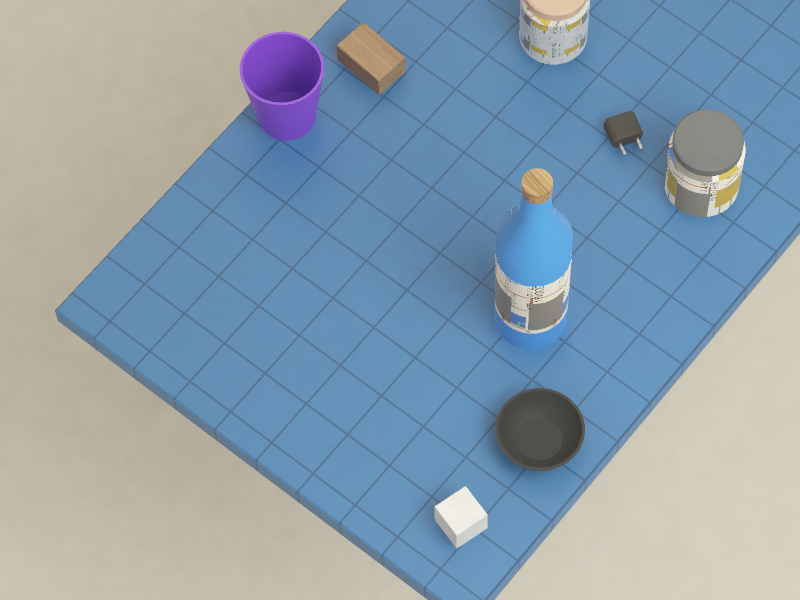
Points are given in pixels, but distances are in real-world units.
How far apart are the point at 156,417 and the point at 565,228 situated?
43.19 inches

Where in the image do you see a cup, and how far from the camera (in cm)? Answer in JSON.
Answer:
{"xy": [283, 83], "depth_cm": 316.4}

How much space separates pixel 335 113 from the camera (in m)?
3.167

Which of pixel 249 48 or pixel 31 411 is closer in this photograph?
pixel 249 48

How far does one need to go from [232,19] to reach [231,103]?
135mm

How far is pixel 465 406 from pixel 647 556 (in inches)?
31.18

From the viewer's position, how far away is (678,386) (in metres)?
3.835

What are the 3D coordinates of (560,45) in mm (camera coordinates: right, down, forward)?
(173, -274, 3145)

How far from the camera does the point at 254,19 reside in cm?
409.1

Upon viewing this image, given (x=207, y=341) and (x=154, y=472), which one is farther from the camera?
(x=154, y=472)

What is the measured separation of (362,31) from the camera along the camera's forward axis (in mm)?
3173

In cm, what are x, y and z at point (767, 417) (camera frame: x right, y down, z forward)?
(48.0, 15.4, 381.4)

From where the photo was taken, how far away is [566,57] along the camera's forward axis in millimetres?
3172

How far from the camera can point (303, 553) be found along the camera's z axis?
3.745 meters

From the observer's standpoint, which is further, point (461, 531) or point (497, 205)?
point (497, 205)

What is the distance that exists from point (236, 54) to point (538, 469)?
1.283 m

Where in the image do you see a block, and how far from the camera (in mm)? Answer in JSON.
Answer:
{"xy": [371, 58], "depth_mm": 3158}

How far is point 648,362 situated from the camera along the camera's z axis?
3032mm

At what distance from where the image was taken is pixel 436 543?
2.950m
